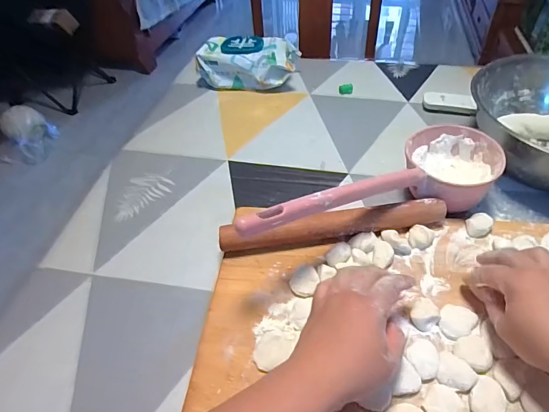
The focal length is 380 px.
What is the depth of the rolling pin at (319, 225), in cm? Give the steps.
Opposite edges: (219, 241), (446, 211)
Real span ≈ 27.1 cm
Span in the image = √((446 - 219)² + (241 - 211)²) = 229 px
Depth = focal length × real span / span in the image = 380 × 27.1 / 229 = 45.0 cm
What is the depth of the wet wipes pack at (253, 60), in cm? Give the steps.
Opposite edges: (195, 56), (300, 56)
Real span ≈ 20.8 cm
Span in the image = 300 - 195 = 105 px
Depth = focal length × real span / span in the image = 380 × 20.8 / 105 = 75.3 cm
